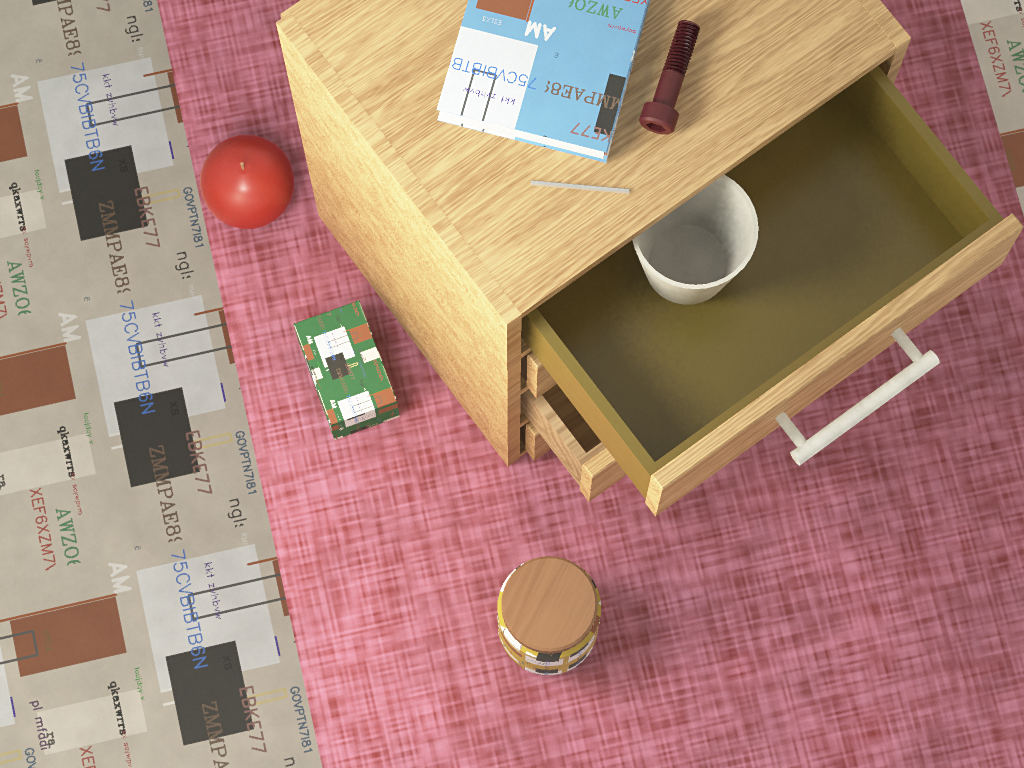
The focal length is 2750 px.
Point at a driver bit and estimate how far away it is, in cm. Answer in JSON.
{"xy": [580, 186], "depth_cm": 183.7}
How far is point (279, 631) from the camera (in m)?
2.934
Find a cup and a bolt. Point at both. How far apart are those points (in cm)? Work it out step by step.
Cup: pixel (700, 243), depth ≈ 193.1 cm
Bolt: pixel (670, 81), depth ≈ 183.7 cm
Difference in the image plane ≈ 10.7 cm
Depth difference = 193.1 - 183.7 = 9.4 cm
Distance = sqrt(difference in the image plane^2 + depth difference^2) = sqrt(10.7^2 + 9.4^2) = 14.2 cm
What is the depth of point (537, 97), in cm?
183.3
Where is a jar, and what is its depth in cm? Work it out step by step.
Pixel: (548, 615)
Opposite edges: (497, 615), (600, 615)
Size in the image = 600 - 497 = 103 px
Physical size ≈ 7.8 cm
Distance = focal length * physical size / size in the image = 2750 * 7.8 / 103 = 208.3 cm
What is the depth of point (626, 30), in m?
1.845
